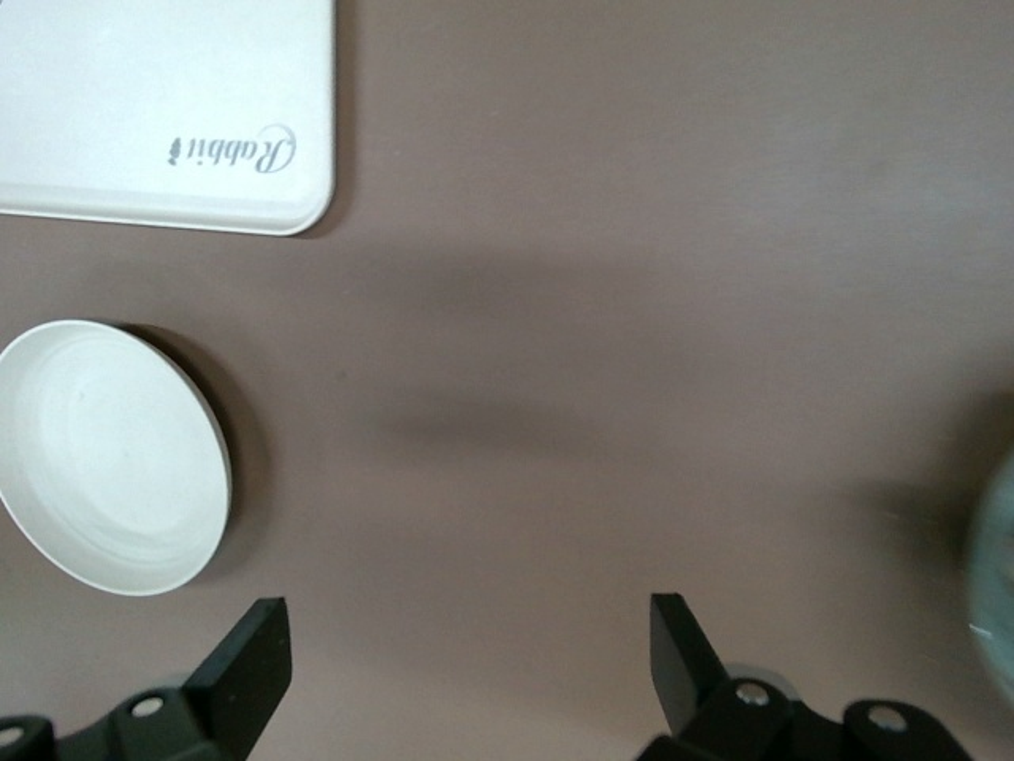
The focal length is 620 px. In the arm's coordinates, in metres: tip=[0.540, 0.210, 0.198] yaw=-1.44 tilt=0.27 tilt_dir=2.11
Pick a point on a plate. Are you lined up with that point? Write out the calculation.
Plate: pixel (114, 458)
Where the gripper would land: (574, 411)
Error right in the image ~ -0.331 m
Error up in the image ~ -0.054 m
Image right, in the arm's axes = (cos(yaw), sin(yaw)) = (cos(-1.44), sin(-1.44)) = (0.130, -0.991)
Image up, in the arm's axes = (-sin(yaw), cos(yaw)) = (0.991, 0.130)
Move = error right * image right + error up * image up = -0.331 * (0.130, -0.991) + (-0.054) * (0.991, 0.130) = (-0.097, 0.321) m
Goal = tip + move = (0.540, 0.210) + (-0.097, 0.321) = (0.443, 0.531) m
Distance to move = sqrt((-0.097)**2 + 0.321**2) = 0.335 m
Lined up (within 0.02 m)? 0.335 >= 0.02, so no
